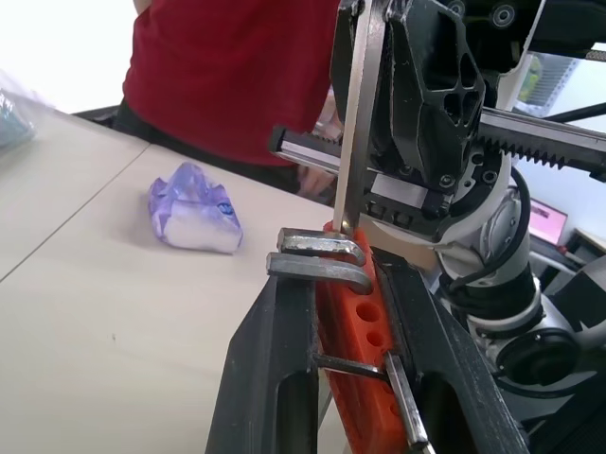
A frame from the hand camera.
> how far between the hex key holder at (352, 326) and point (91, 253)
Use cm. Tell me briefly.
The distance separating the hex key holder at (352, 326) and point (91, 253) is roughly 34.2 centimetres.
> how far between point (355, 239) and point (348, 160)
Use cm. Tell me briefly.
The distance separating point (355, 239) and point (348, 160) is roughly 1.9 centimetres.
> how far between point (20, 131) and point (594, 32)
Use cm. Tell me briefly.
The distance separating point (20, 131) and point (594, 32) is roughly 55.2 centimetres.
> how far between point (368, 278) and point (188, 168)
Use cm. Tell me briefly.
The distance separating point (368, 278) and point (188, 168) is roughly 41.9 centimetres.
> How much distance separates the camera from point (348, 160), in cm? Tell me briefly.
The estimated depth of point (348, 160) from the camera is 8.0 centimetres.
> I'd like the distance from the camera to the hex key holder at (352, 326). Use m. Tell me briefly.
Along the camera's viewing axis, the hex key holder at (352, 326) is 0.070 metres out.
